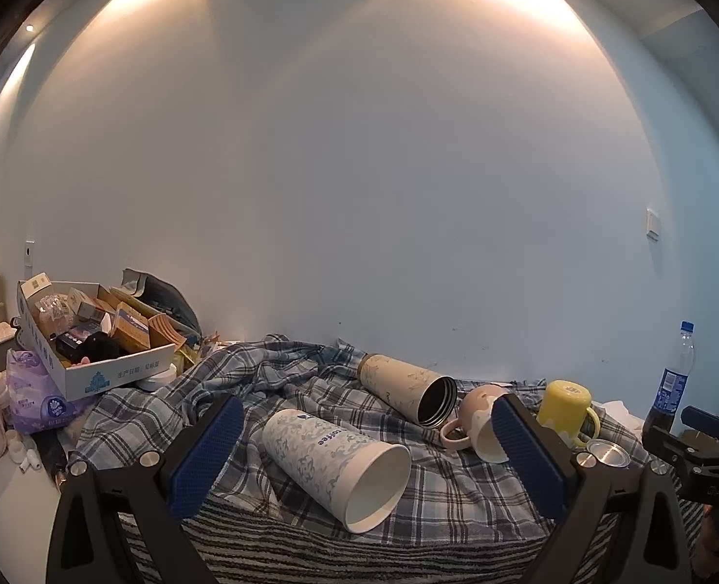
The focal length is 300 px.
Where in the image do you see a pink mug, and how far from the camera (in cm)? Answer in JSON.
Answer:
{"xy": [476, 423], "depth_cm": 32.2}

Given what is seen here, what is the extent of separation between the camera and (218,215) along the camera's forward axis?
58.6cm

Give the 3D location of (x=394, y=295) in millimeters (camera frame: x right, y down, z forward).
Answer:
(72, 6, 617)

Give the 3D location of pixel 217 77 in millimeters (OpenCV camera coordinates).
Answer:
(-358, -545, 545)

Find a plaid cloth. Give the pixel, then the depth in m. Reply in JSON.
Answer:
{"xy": [447, 496], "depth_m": 0.251}

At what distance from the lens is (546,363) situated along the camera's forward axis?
64.7 cm

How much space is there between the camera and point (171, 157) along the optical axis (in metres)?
0.565

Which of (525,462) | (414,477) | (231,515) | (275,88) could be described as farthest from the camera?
(275,88)

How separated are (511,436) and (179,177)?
0.751 meters

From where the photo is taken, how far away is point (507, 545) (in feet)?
0.545

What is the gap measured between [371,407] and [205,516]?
32.1cm

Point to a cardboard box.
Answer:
(91,340)

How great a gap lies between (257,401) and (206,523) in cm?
22.9

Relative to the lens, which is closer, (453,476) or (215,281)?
(453,476)

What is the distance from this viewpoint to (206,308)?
604 millimetres

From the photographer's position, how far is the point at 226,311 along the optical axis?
60.7cm

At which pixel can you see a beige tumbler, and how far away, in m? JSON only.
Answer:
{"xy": [408, 387], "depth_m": 0.405}

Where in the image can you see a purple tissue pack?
(38, 399)

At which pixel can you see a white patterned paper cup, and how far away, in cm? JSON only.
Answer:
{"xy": [335, 469], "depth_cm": 19.8}

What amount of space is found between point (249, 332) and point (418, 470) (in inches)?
18.14

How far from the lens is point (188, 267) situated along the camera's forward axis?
59.4 centimetres

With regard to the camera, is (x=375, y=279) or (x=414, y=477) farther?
(x=375, y=279)

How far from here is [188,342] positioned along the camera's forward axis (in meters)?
0.525
